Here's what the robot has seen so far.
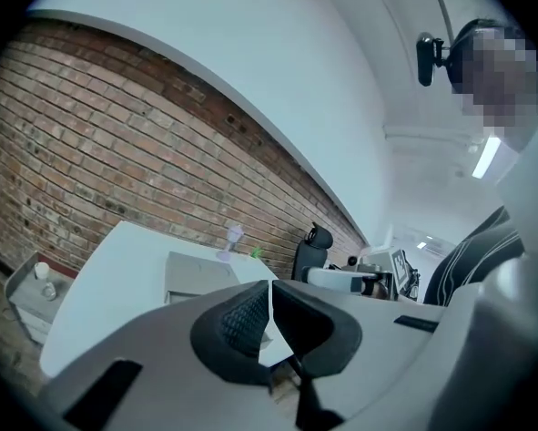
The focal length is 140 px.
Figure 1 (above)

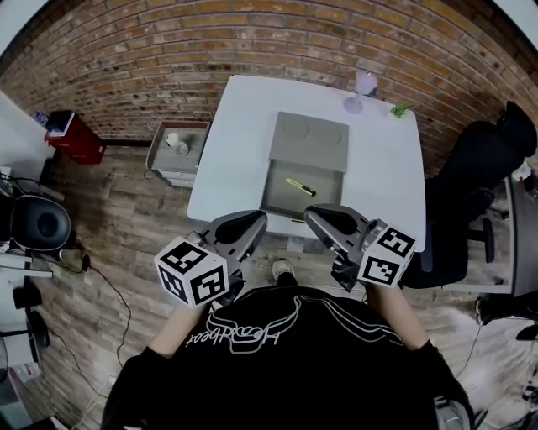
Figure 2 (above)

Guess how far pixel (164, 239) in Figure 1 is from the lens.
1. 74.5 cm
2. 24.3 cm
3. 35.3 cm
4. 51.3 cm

4

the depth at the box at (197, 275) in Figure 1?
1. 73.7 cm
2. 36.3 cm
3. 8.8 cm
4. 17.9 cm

2

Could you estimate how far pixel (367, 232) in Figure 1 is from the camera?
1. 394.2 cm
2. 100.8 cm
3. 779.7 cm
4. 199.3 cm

4

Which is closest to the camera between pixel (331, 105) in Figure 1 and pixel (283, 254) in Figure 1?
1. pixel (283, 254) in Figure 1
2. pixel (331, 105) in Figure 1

2

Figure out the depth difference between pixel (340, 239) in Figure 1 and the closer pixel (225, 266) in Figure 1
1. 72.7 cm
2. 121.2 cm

2

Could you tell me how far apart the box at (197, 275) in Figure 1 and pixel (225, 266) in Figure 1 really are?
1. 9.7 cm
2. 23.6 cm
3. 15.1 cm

3

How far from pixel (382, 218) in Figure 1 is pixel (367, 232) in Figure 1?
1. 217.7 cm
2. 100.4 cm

2

